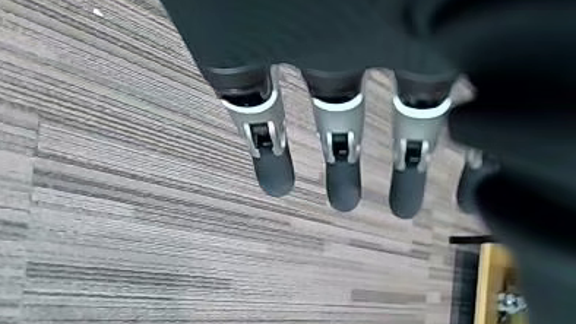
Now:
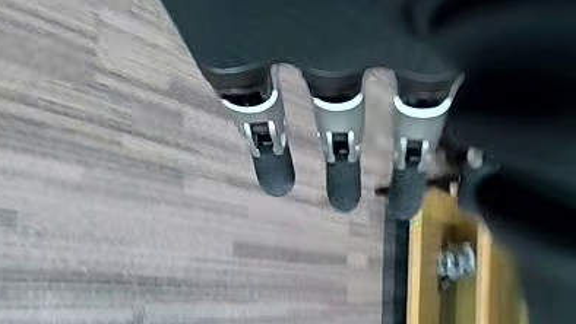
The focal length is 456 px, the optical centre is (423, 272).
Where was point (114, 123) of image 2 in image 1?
[286, 209]
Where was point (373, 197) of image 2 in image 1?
[447, 245]
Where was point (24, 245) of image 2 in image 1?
[234, 302]
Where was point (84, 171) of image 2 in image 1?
[268, 246]
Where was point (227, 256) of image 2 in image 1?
[347, 301]
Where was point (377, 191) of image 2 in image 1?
[451, 240]
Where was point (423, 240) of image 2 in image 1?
[488, 283]
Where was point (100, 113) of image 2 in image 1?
[279, 203]
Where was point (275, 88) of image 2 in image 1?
on the gripper
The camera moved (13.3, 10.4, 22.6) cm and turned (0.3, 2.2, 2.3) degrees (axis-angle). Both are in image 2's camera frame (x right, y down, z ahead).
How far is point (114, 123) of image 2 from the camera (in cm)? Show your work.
Same point in image 1: (286, 209)
Lens distortion: small
Without the rotation = (286, 209) rotated by (-0.3, -2.2, -2.3) degrees = (264, 217)
Parallax in x = 264 - 114 = 150 px
Pixels from centre = 264 - 423 = -159 px
Depth = (focal length * move right - pixels from centre * move ahead) / parallax = (456 * 13.3 - (-159) * 22.6) / 150 = (6064.8 - (-3593.4)) / 150 = 9658.2 / 150 = 64.4 cm
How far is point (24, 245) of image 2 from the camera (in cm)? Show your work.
Same point in image 1: (234, 302)
Lens distortion: small
Without the rotation = (234, 302) rotated by (-0.3, -2.2, -2.3) degrees = (215, 313)
Parallax in x = 215 - 24 = 191 px
Pixels from centre = 215 - 423 = -208 px
Depth = (focal length * move right - pixels from centre * move ahead) / parallax = (456 * 13.3 - (-208) * 22.6) / 191 = (6064.8 - (-4700.8)) / 191 = 10765.6 / 191 = 56.4 cm
